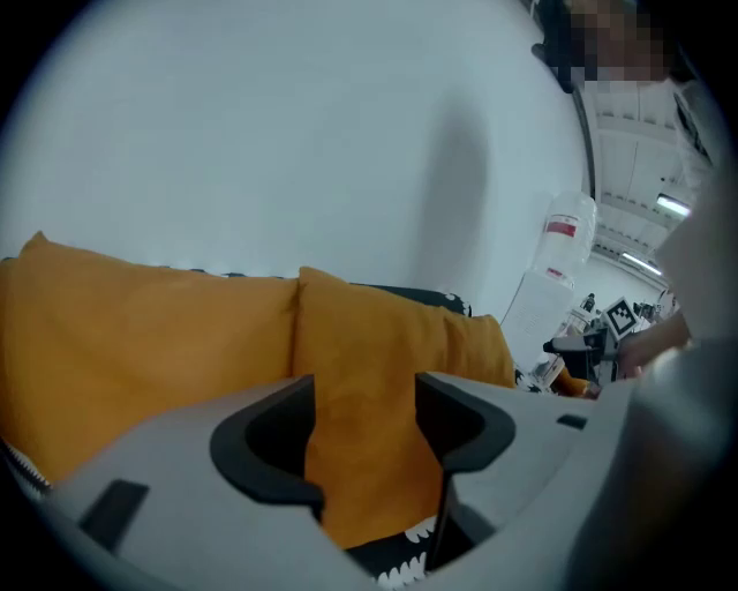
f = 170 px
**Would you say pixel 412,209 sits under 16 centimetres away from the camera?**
nope

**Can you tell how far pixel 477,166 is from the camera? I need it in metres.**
0.37 metres

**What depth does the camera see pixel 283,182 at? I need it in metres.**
0.24 metres

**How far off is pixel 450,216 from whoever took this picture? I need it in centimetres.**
40 centimetres

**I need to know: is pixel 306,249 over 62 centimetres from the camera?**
nope

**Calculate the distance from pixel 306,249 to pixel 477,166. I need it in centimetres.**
50 centimetres

